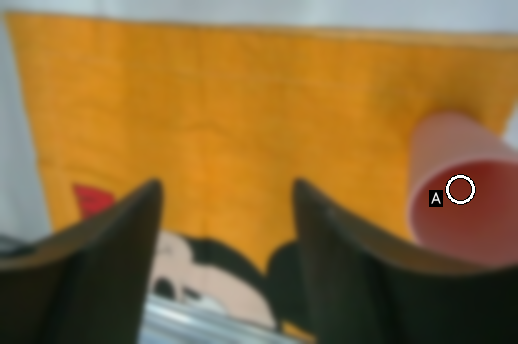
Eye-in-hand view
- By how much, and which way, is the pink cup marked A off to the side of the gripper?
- right by 7.9 inches
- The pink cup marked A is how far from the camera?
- 11.8 inches
